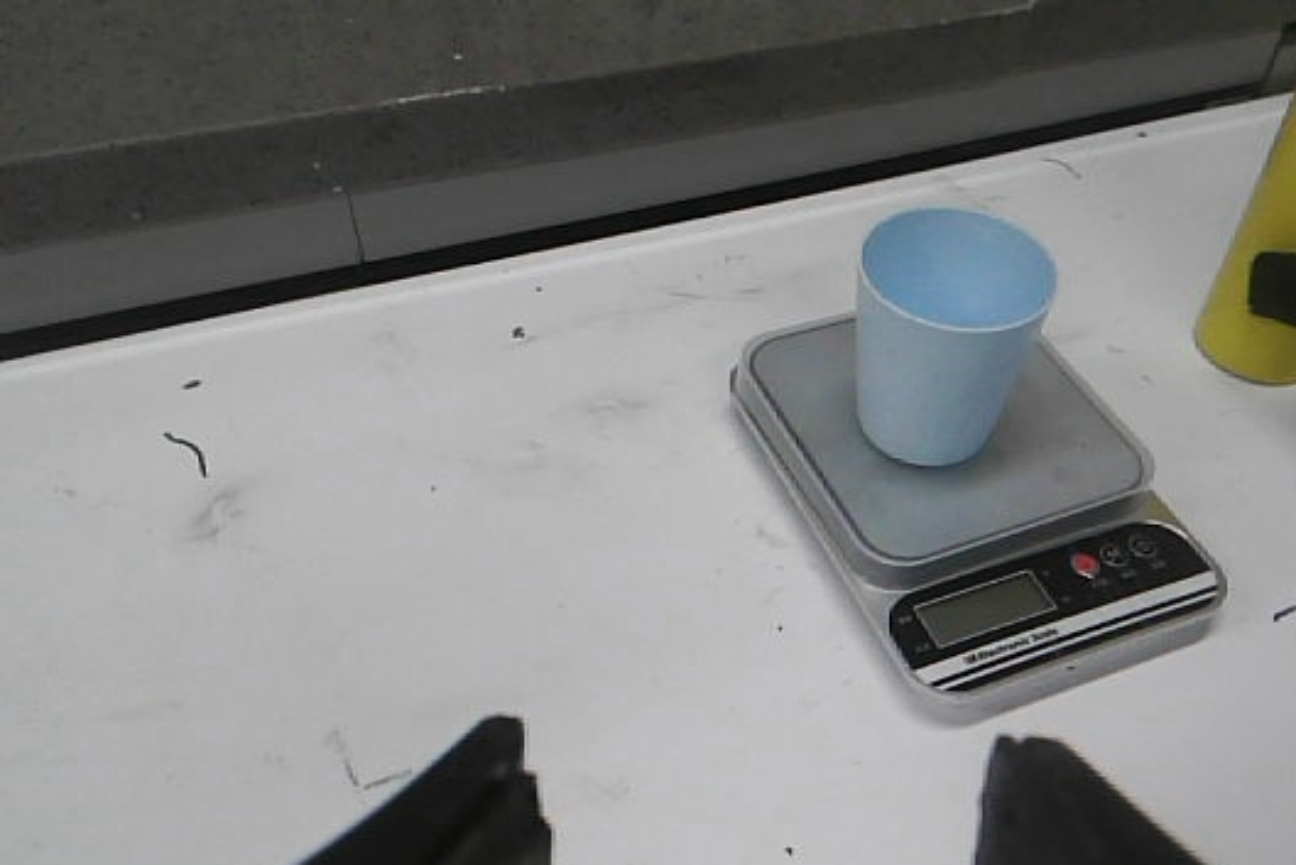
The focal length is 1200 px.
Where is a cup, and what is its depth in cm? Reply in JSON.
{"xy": [956, 280], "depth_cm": 48.3}
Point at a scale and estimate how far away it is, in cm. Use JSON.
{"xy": [1015, 574], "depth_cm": 48.0}
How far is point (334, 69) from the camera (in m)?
0.556
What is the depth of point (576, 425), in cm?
55.2
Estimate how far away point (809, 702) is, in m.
0.459
